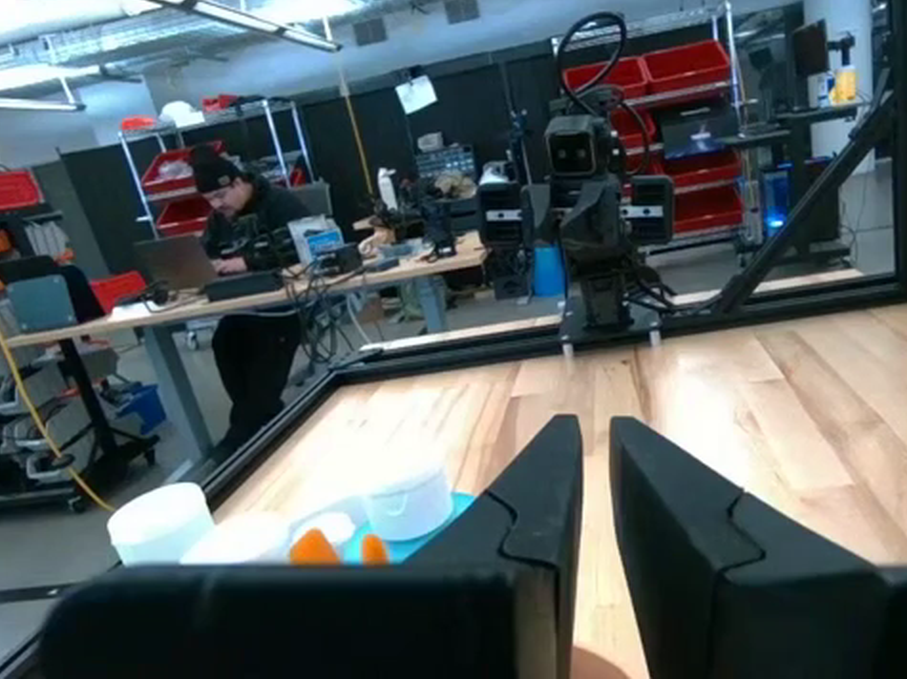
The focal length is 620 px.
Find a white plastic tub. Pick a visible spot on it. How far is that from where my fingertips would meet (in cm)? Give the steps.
Where the fingertips would meet: at (597, 449), depth: about 11.0 cm
White plastic tub: at (159, 525), depth: about 19.3 cm
Forward = object depth - fingertip depth = 19.3 - 11.0 = 8.3 cm
Right of the fingertips: about -13.0 cm
Down from the fingertips: about 3.9 cm
Straight-line distance = sqrt(forward^2 + right^2 + down^2) = sqrt(8.3^2 + (-13.0)^2 + 3.9^2) = 15.9 cm
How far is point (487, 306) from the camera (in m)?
3.791
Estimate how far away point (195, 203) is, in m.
4.526
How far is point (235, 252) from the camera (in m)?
2.394
